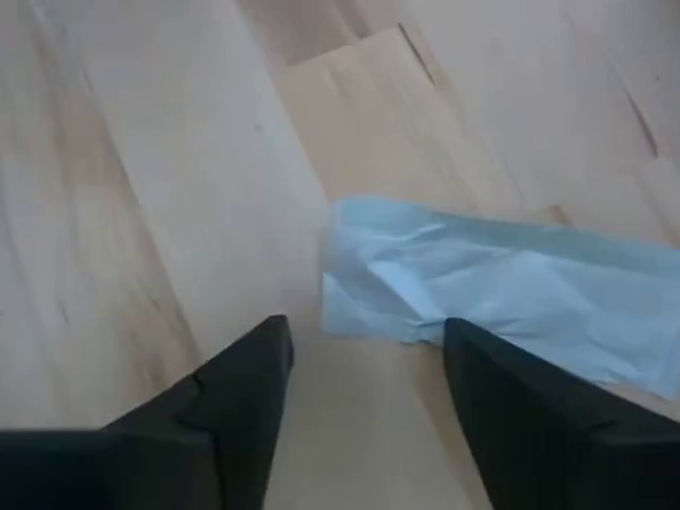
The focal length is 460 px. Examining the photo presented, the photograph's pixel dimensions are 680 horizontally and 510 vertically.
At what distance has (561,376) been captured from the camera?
7.5cm

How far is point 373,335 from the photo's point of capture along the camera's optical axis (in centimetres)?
10.0

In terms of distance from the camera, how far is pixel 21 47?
0.109 metres

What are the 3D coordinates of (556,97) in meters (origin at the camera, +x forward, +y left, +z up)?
(0.112, -0.052, 0.038)

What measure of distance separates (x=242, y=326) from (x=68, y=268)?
0.041 meters

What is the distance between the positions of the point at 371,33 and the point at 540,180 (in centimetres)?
5.4

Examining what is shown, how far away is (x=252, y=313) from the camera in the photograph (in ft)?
0.327

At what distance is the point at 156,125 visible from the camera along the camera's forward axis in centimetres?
10.7

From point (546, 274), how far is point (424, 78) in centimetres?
5.4

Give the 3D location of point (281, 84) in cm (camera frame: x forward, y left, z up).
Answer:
(11.0, 1.4, 4.1)

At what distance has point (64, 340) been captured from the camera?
97 mm

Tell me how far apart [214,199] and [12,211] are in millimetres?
47

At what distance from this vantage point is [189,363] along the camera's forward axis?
97 mm

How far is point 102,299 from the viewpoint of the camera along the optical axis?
0.099 m
